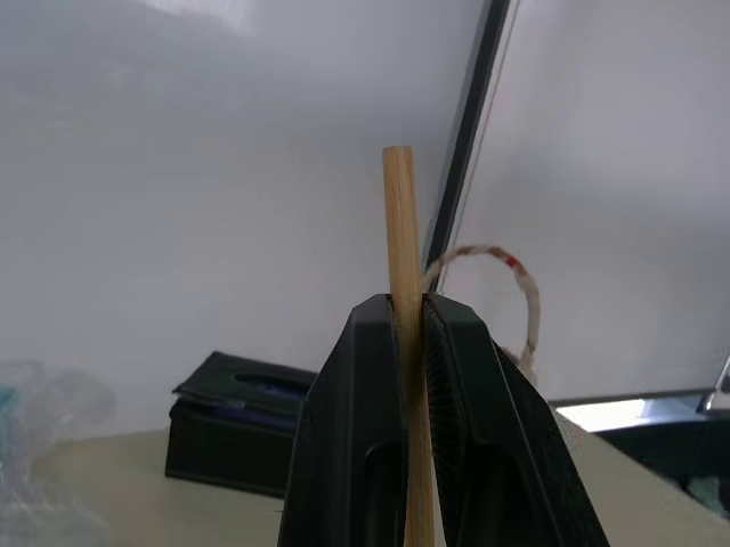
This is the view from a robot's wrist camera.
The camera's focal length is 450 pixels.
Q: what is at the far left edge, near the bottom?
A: It's a crumpled clear plastic bag or wrap with a bit of teal showing.
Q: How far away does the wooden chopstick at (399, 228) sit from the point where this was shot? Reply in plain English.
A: I'd say 9.6cm.
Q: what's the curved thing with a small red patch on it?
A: It looks like a loop of pale rope or cord.
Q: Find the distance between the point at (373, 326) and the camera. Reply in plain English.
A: Somewhere near 7.6cm.
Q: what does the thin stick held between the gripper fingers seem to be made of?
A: It seems to be made of light wood or bamboo.
